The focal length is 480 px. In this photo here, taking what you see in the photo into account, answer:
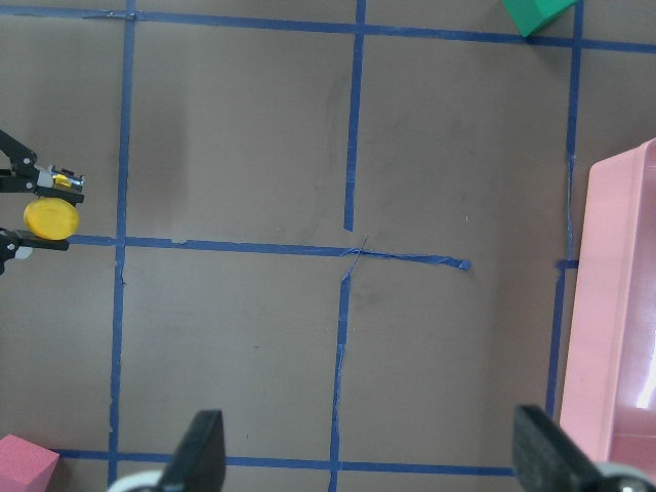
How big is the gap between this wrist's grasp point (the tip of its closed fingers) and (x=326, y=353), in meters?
0.361

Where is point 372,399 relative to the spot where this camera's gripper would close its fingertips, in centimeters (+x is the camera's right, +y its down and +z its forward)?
(3.5, 10.8, 36.0)

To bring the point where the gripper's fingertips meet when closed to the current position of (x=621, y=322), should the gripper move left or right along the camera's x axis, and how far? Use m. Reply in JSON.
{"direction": "right", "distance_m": 0.250}

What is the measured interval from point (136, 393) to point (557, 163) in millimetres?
517

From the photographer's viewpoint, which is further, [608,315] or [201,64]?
[201,64]

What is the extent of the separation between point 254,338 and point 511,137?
35.1 centimetres

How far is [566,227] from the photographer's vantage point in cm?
51.6

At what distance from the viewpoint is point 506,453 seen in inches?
20.74

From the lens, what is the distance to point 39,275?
50.6 cm

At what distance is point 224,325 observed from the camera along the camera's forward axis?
20.19 inches

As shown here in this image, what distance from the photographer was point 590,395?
1.521 feet

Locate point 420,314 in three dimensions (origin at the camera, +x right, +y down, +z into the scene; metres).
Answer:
(0.099, 0.072, 0.517)

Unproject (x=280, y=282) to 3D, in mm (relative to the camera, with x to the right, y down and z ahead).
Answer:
(-53, 37, 512)

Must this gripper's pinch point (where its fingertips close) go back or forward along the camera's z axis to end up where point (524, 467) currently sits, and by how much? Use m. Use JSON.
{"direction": "back", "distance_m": 0.023}

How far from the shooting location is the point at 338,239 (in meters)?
0.511

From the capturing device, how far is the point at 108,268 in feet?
1.663

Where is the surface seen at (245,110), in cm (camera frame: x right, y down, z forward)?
(-8.8, -14.5, 50.1)

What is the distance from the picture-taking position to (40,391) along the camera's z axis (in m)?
0.513

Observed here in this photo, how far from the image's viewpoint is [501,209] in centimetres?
51.3

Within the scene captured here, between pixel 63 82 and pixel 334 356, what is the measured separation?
0.407 meters

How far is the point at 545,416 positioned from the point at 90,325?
492 mm

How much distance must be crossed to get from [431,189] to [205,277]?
259 millimetres

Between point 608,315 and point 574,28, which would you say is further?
point 574,28

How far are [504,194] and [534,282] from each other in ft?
0.334
